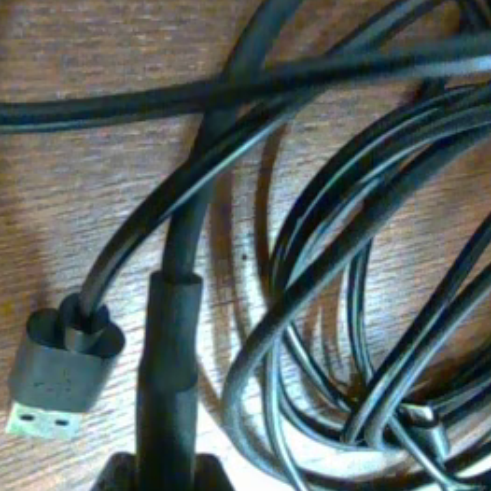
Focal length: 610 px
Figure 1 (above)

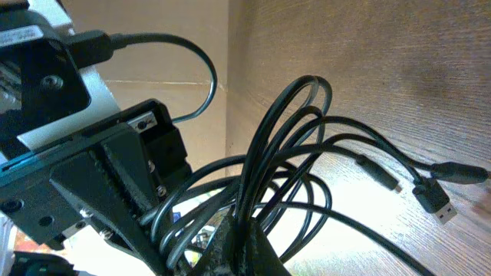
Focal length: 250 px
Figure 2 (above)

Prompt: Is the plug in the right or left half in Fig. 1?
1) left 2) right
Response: 1

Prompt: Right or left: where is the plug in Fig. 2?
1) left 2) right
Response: 2

